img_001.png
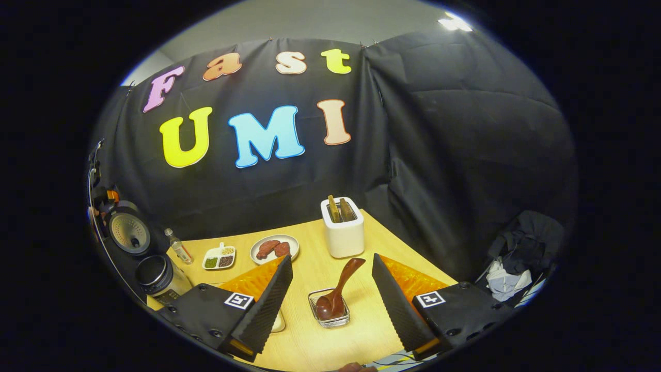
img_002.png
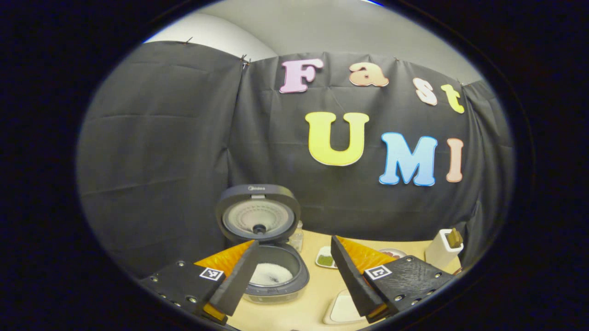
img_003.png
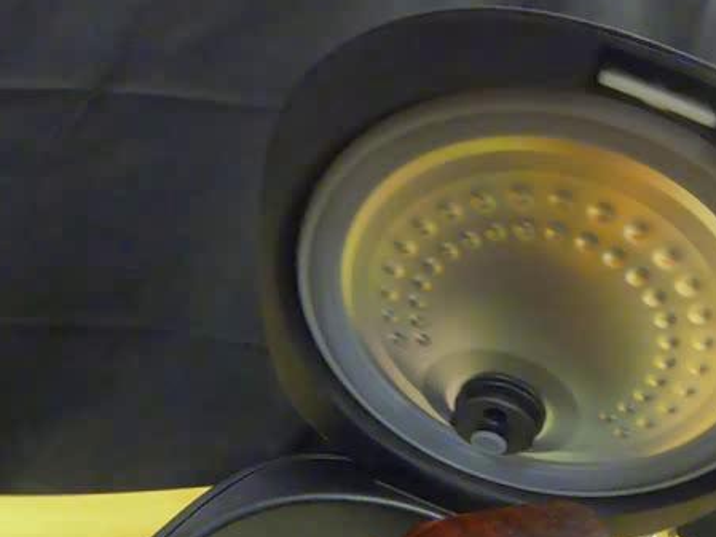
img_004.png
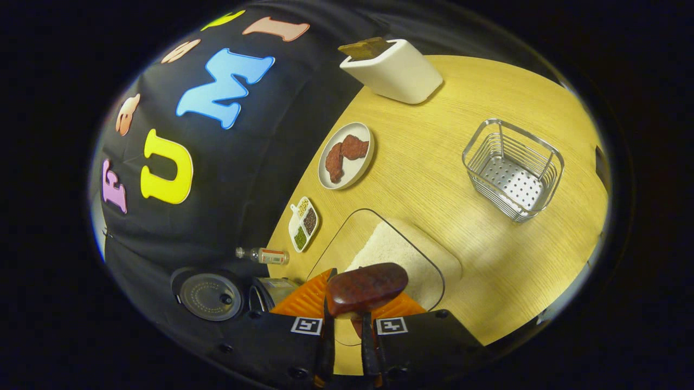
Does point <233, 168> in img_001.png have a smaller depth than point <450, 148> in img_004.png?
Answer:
Nope.
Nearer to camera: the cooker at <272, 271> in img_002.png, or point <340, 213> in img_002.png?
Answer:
The cooker at <272, 271> in img_002.png.
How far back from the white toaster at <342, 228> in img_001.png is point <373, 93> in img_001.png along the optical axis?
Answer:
0.479 m.
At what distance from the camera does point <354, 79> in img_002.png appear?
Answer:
0.670 m.
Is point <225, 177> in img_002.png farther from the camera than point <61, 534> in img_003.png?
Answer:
Yep.
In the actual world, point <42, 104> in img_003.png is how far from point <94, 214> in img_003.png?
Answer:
0.229 m.
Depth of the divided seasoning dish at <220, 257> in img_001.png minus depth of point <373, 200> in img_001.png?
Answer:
-0.521 m.
